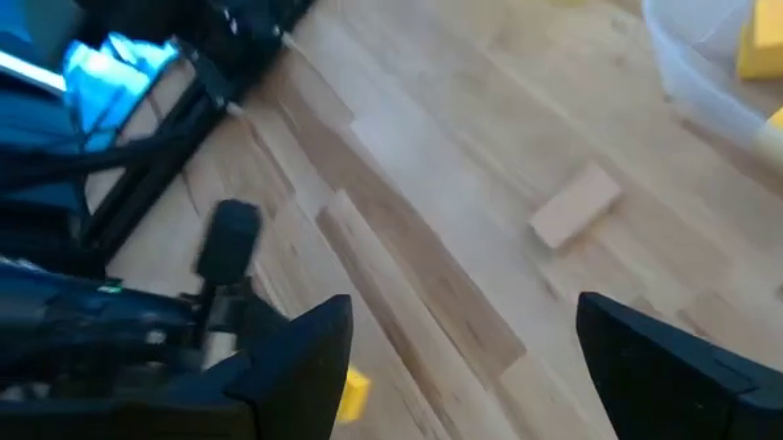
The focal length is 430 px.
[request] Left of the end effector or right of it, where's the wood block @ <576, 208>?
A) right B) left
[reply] A
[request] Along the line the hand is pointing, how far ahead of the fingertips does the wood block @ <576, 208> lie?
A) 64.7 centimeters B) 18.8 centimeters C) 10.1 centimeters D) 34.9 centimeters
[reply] B
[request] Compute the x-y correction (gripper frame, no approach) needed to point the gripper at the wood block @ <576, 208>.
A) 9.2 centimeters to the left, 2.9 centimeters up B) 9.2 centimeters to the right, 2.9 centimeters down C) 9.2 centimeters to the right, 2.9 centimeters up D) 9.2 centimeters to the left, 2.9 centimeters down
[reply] B
